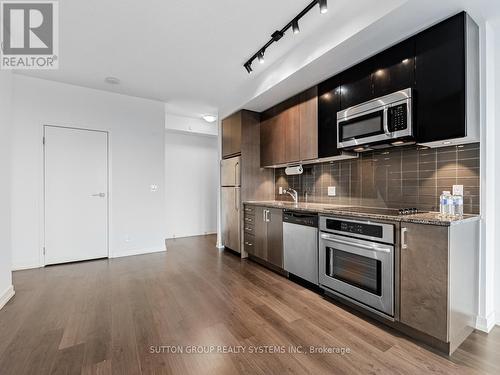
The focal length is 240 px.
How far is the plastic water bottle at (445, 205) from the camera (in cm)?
201.8
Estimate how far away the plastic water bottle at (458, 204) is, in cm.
196.9
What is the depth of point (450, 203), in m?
1.971
